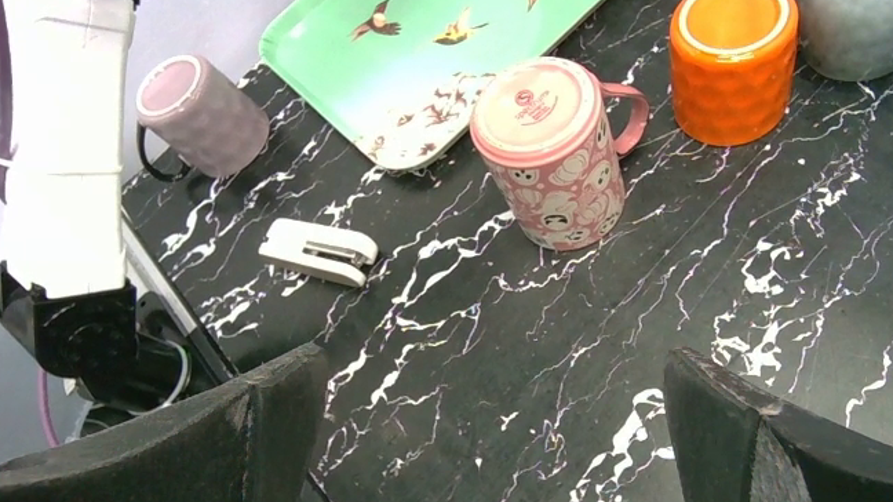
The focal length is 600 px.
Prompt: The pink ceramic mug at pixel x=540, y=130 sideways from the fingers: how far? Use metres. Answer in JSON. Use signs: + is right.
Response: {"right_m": 0.022}

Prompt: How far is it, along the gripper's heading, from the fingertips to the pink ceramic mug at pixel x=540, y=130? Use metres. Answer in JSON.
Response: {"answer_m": 0.227}

